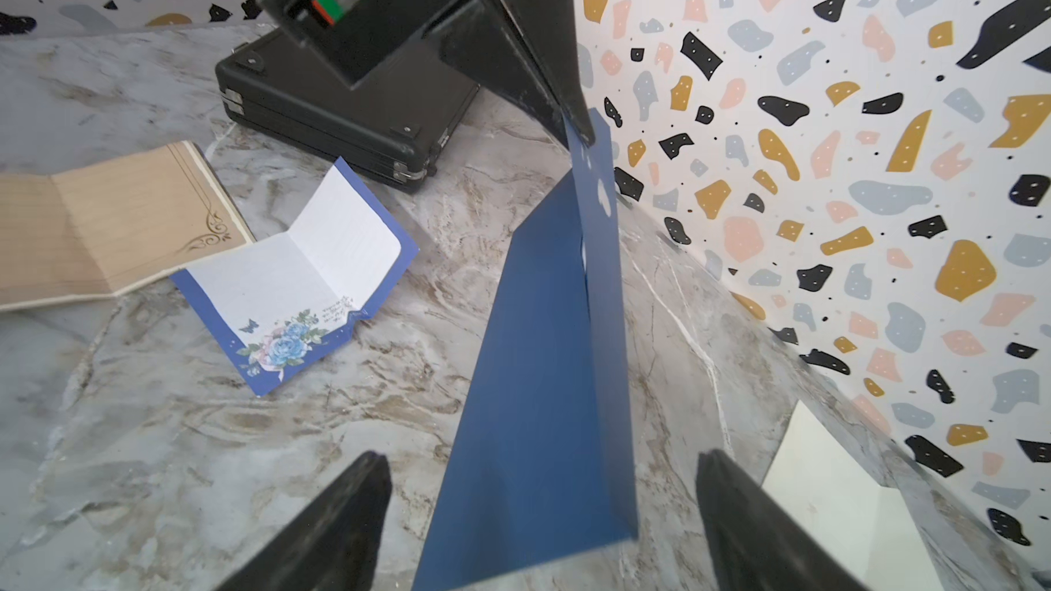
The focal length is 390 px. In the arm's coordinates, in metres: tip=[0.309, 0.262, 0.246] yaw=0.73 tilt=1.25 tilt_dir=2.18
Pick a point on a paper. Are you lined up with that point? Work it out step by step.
Paper: at (101, 228)
Spot straight below the gripper: (508, 506)
Gap right in the picture ≈ -0.297 m
Gap up in the picture ≈ 0.188 m
Picture right, in the arm's axes = (cos(yaw), sin(yaw)) = (cos(0.73), sin(0.73)) = (0.745, 0.667)
Picture up, in the arm's axes = (-sin(yaw), cos(yaw)) = (-0.667, 0.745)
Move = gap right × picture right + gap up × picture up = -0.297 × (0.745, 0.667) + 0.188 × (-0.667, 0.745) = (-0.347, -0.058) m
Goal = tip + move = (0.309, 0.262) + (-0.347, -0.058) = (-0.038, 0.204) m
Distance to move = √((-0.347)² + (-0.058)²) = 0.352 m
Lined up (within 0.02 m)? 0.352 ≥ 0.02, so no
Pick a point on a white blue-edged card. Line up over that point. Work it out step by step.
White blue-edged card: at (282, 295)
Spot straight below the gripper: (508, 506)
Gap right in the picture ≈ -0.156 m
Gap up in the picture ≈ 0.163 m
Picture right, in the arm's axes = (cos(yaw), sin(yaw)) = (cos(0.73), sin(0.73)) = (0.745, 0.667)
Picture up, in the arm's axes = (-sin(yaw), cos(yaw)) = (-0.667, 0.745)
Move = gap right × picture right + gap up × picture up = -0.156 × (0.745, 0.667) + 0.163 × (-0.667, 0.745) = (-0.225, 0.017) m
Goal = tip + move = (0.309, 0.262) + (-0.225, 0.017) = (0.084, 0.279) m
Distance to move = √((-0.225)² + 0.017²) = 0.226 m
Lined up before moving (within 0.02 m)? 0.226 ≥ 0.02, so no
